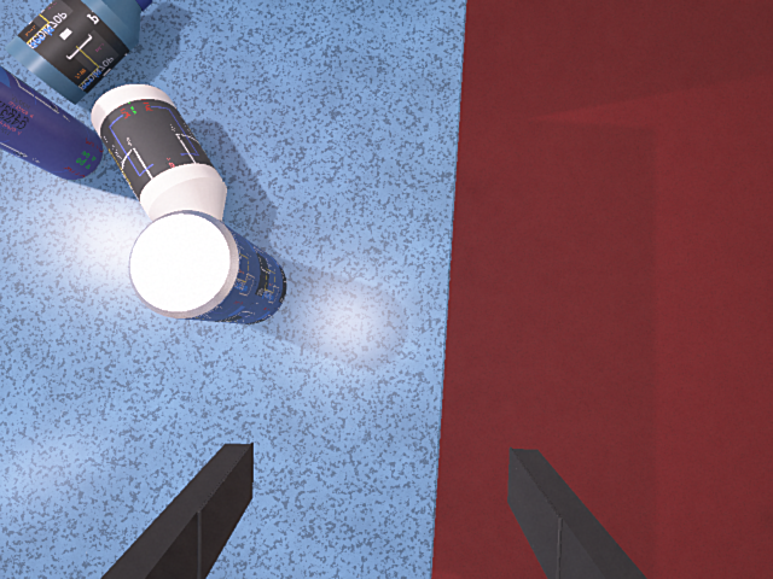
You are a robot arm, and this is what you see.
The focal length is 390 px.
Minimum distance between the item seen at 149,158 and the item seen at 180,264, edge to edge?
Approx. 0.5 cm.
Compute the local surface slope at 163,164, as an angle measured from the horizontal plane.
Approx. 11°.
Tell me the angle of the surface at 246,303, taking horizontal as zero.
Approx. 90°.
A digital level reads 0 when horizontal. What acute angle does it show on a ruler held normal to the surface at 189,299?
Approx. 90°.
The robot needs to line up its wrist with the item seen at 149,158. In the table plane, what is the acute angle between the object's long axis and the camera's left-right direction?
Approx. 56°.
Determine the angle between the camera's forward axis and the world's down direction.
Approx. 7°.
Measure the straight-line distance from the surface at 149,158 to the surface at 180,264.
Approx. 12.3 cm.
